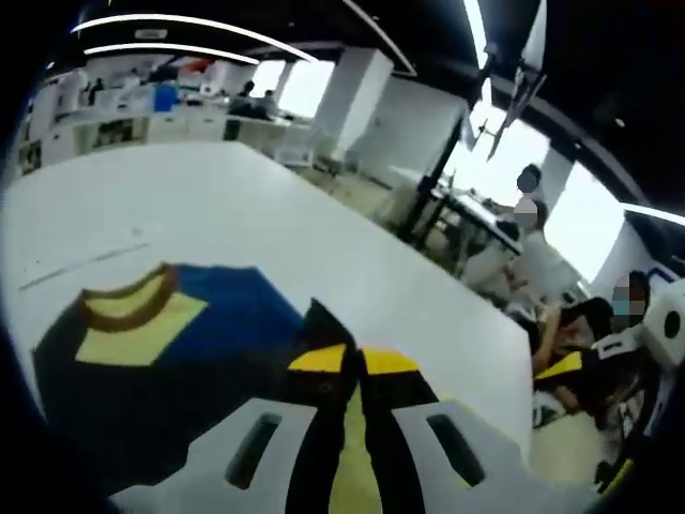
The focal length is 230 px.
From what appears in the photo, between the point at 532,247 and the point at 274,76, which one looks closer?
the point at 532,247

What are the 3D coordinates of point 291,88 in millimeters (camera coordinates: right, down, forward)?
(-1414, -3889, 4229)

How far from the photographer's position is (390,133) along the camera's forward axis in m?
4.03

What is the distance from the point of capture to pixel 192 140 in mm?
1485

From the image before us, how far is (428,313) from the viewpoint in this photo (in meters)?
0.33

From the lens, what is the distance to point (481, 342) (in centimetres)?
30.6

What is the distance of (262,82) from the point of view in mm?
4406

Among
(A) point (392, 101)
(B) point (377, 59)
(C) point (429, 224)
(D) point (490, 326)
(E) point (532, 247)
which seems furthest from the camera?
(A) point (392, 101)

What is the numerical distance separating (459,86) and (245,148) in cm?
446.0

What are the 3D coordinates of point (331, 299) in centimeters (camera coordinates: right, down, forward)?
(-2.5, 5.8, 27.8)

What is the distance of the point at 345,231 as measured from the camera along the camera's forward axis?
1.482 feet

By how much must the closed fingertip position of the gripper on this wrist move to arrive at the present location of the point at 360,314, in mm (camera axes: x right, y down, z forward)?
(13, 26, 150)

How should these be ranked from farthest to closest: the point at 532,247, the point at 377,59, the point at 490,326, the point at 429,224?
the point at 377,59 → the point at 429,224 → the point at 532,247 → the point at 490,326

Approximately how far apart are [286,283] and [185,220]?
20.1cm

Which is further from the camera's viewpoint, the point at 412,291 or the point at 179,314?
the point at 412,291

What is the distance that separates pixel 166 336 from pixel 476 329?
42.9cm

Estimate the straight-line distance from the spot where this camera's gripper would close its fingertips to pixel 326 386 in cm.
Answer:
5.3

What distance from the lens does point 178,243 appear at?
24.1cm

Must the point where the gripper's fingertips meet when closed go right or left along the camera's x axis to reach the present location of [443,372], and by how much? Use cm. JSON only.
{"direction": "right", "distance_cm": 11.4}

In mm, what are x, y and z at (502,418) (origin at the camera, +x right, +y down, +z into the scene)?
(193, 211, 183)

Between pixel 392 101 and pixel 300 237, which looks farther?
pixel 392 101

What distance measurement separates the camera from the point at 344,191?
10.632ft

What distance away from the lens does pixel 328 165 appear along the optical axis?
320.9 centimetres

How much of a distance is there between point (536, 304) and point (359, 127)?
3.85 metres

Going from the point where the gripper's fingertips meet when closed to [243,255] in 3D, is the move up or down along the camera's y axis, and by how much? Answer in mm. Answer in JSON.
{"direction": "up", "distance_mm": 47}

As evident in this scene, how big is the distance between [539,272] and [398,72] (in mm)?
4535

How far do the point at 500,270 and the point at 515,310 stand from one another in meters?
0.49
